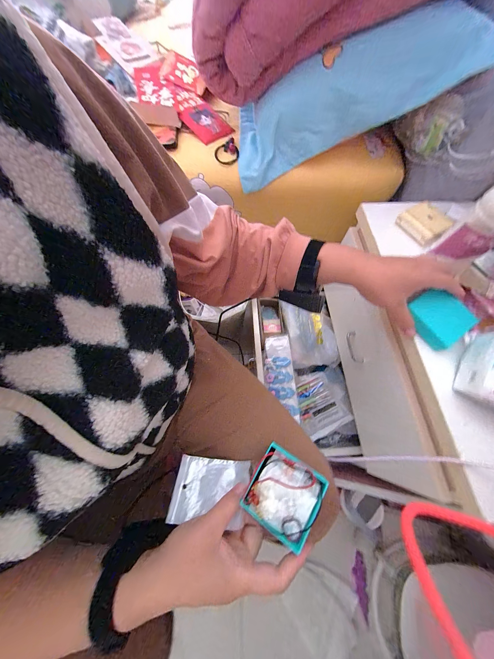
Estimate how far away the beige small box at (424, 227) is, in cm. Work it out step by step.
Endpoints: (408, 208), (440, 237)
Actual span ≈ 7.9 cm
Apparent span = √((440 - 408)² + (237 - 208)²) = 43 px
Focal length ≈ 210 px
Distance from the camera = focal length · actual span / apparent span = 210 · 7.9 / 43 = 38.6 cm
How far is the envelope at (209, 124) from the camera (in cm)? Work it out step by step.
Endpoints: (190, 107), (221, 139)
Actual span ≈ 10.4 cm
Apparent span = √((221 - 190)² + (139 - 107)²) = 45 px
Distance from the camera = focal length · actual span / apparent span = 210 · 10.4 / 45 = 48.5 cm
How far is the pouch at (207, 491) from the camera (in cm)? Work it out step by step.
Endpoints: (169, 504), (245, 513)
Actual span ≈ 9.6 cm
Apparent span = √((245 - 169)² + (513 - 504)²) = 77 px
Distance from the camera = focal length · actual span / apparent span = 210 · 9.6 / 77 = 26.2 cm
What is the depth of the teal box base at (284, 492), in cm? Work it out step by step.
Endpoints: (315, 470), (273, 538)
Actual span ≈ 9.2 cm
Apparent span = √((315 - 273)² + (538 - 470)²) = 80 px
Distance from the camera = focal length · actual span / apparent span = 210 · 9.2 / 80 = 24.1 cm
